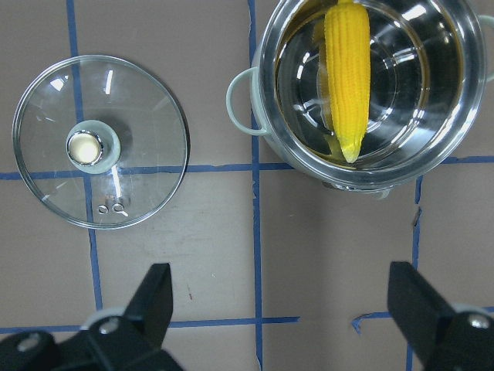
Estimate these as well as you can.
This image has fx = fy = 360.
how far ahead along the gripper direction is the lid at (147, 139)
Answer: 35.5cm
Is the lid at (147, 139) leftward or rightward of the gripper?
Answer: Left
